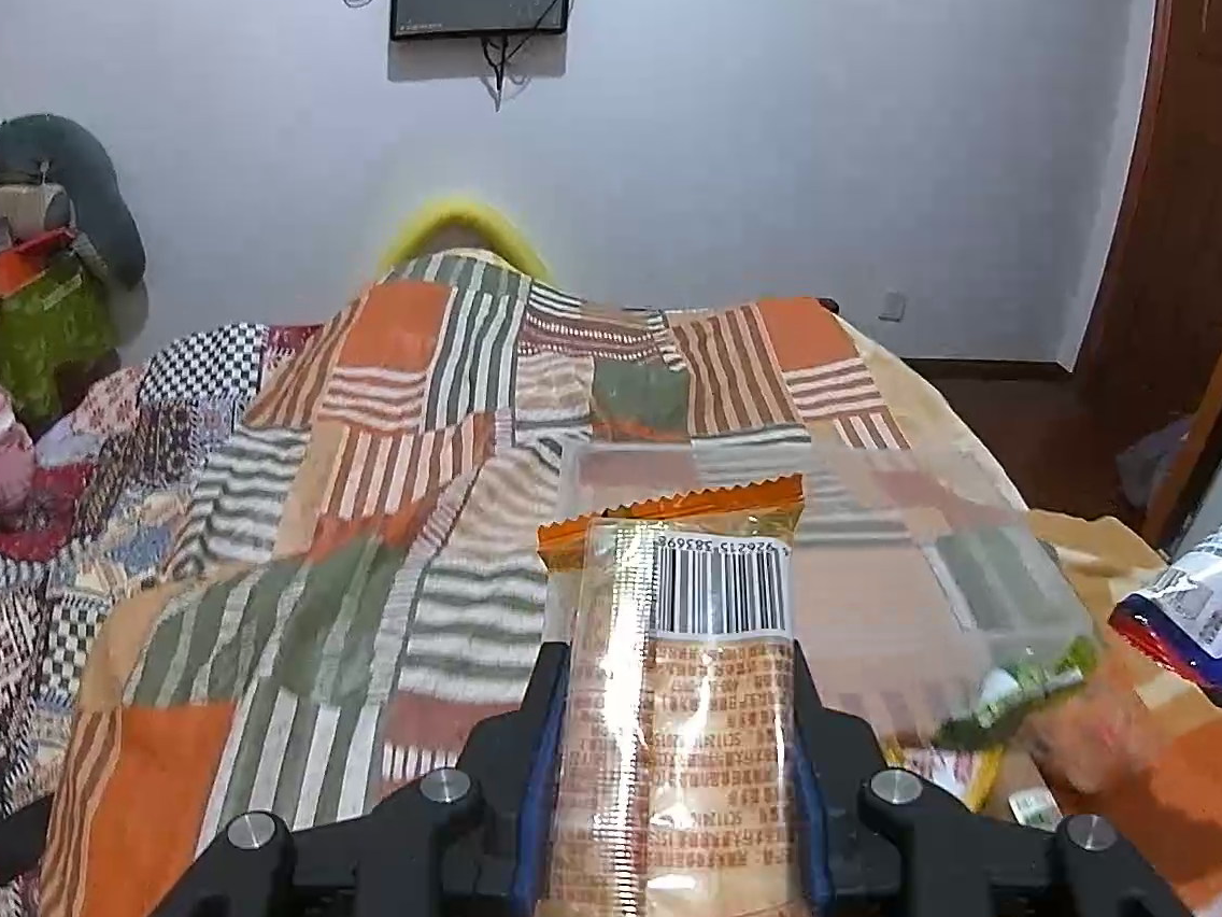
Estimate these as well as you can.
<question>Teleop here, how wide is the barcode located at 718,587 so I can set the jaws?</question>
<answer>0.021m</answer>
<question>For this image, determine the depth of the barcode located at 718,587.</question>
<answer>0.104m</answer>
